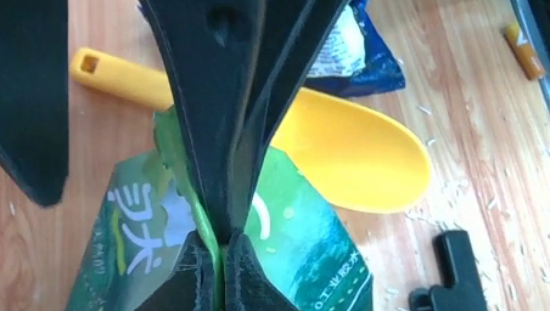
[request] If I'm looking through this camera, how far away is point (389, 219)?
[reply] around 34.0cm
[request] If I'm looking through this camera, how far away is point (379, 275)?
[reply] around 32.6cm
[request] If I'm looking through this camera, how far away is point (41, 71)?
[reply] around 15.0cm
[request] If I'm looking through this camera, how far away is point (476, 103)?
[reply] around 38.1cm
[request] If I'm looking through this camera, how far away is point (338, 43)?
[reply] around 30.0cm
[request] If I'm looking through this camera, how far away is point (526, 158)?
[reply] around 36.9cm
